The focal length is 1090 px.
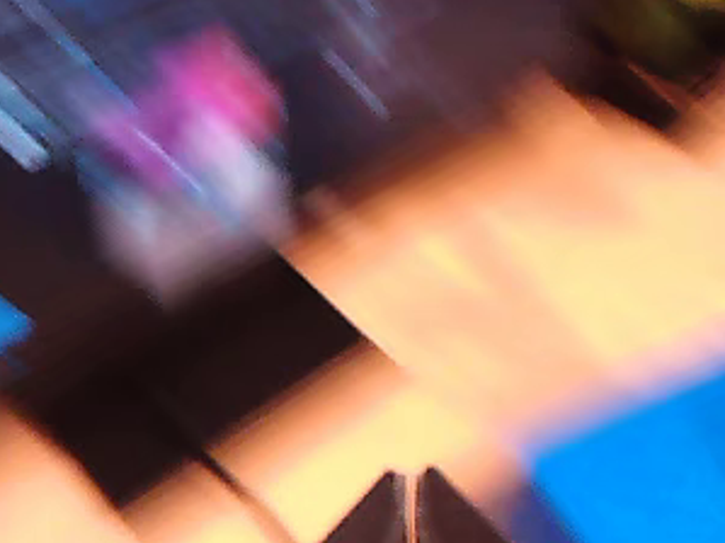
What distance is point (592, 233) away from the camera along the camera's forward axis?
2.568 ft

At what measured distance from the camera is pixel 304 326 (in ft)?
2.33

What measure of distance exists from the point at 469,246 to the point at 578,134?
0.16m

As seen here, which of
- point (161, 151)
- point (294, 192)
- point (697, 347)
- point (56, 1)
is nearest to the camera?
point (56, 1)

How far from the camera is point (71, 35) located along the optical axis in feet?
1.38

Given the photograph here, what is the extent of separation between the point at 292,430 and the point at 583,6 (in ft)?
0.98

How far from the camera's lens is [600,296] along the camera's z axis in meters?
0.74

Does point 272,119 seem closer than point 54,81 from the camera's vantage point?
No

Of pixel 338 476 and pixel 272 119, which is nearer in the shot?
pixel 272 119

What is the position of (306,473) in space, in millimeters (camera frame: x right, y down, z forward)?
(-32, 118, 636)

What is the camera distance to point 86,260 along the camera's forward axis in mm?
474

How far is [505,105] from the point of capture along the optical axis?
0.61m

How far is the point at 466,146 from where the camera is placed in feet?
2.01

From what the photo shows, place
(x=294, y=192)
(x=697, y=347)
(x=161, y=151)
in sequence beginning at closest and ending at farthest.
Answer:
1. (x=161, y=151)
2. (x=294, y=192)
3. (x=697, y=347)

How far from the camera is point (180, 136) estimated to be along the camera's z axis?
47.6cm

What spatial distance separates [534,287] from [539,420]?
11.4 cm

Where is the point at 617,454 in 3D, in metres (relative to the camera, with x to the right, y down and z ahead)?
(0.119, 0.086, 0.510)

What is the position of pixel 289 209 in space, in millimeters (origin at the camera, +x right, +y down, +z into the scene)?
(-36, -31, 544)

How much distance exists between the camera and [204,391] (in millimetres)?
673

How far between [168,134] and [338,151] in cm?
10.2

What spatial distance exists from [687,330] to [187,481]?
335 mm

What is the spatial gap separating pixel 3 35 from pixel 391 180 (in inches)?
9.22

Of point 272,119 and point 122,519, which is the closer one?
point 272,119
